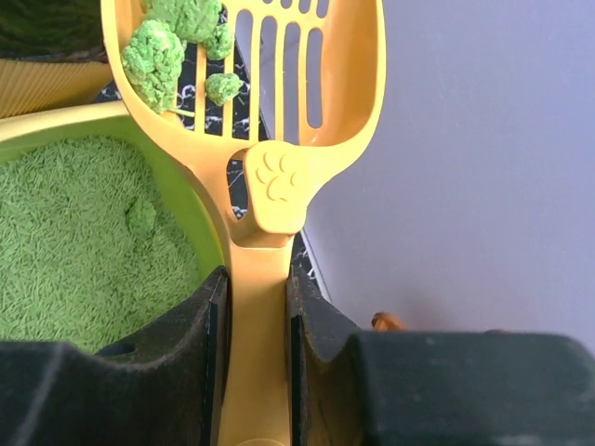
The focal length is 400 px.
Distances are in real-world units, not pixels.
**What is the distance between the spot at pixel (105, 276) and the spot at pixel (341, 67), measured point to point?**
~382 millimetres.

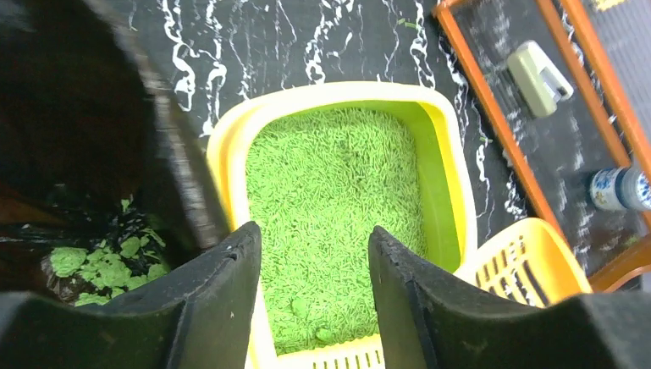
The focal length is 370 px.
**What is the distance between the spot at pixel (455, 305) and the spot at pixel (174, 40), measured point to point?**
~488 millimetres.

